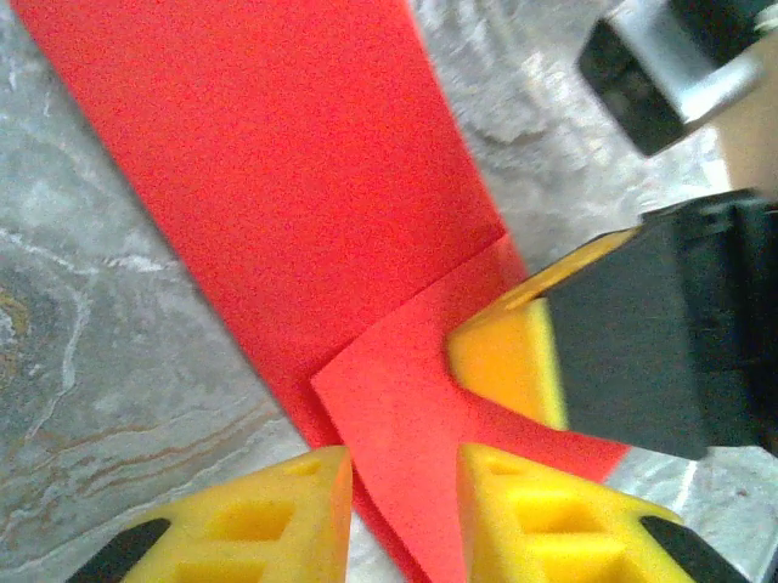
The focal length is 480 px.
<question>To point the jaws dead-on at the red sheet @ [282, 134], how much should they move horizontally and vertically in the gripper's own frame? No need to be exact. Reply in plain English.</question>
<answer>Aligning the claw with the red sheet @ [282, 134] in the end effector's frame takes 3 cm left and 6 cm up.</answer>
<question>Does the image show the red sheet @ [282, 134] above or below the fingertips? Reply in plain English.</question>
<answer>The red sheet @ [282, 134] appears above the fingertips in the image.</answer>
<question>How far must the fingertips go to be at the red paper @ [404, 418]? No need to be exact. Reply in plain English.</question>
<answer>The straight-line distance between the gripper tips and the red paper @ [404, 418] is 5 cm.</answer>
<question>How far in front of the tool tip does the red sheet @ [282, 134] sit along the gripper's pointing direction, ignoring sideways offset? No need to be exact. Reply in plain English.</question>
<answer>The along-axis distance from the fingertips to the red sheet @ [282, 134] works out to 6 cm.</answer>
